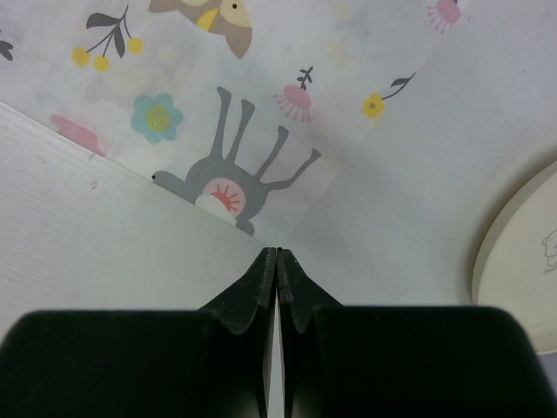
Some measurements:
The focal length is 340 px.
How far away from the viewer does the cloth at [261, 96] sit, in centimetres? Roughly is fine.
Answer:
Estimated at 19 cm.
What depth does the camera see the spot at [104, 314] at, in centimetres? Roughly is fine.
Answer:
Its depth is about 3 cm.
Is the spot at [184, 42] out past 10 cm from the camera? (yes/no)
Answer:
yes
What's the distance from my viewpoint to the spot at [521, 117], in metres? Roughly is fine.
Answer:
It's roughly 0.23 m from the lens.
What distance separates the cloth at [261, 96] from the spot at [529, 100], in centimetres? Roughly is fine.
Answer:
They're about 18 cm apart.
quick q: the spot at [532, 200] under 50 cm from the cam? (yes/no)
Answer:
yes
